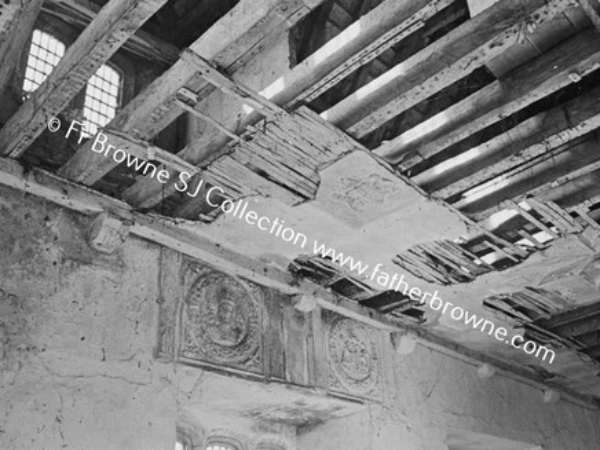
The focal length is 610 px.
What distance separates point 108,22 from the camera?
2316 millimetres

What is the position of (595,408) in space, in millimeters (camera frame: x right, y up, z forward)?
(3234, -2005, 6637)

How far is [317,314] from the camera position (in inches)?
164

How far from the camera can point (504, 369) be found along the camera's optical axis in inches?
219

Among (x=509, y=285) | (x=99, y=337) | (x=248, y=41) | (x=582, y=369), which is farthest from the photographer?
(x=582, y=369)

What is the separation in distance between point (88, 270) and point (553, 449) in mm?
4737

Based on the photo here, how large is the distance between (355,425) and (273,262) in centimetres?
130

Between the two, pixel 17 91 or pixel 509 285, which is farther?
pixel 509 285

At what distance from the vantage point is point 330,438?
4.24 meters

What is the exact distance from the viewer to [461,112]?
9.45ft

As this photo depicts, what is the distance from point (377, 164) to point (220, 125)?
2.61ft

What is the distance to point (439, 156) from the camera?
11.0 ft

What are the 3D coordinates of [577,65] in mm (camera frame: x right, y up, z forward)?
(1160, 667, 2564)

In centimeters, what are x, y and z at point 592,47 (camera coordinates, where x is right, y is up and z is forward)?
(121, 73, 253)

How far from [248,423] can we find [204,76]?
99.5 inches

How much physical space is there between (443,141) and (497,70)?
0.40m

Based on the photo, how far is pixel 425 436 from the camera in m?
4.45

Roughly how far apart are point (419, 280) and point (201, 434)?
1.75 metres

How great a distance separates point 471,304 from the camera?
4.53 m

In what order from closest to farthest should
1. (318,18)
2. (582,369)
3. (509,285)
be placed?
(318,18) → (509,285) → (582,369)

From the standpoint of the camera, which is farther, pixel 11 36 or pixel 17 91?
pixel 17 91

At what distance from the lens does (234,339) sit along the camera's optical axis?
3.53 metres

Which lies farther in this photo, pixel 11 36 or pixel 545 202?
pixel 545 202
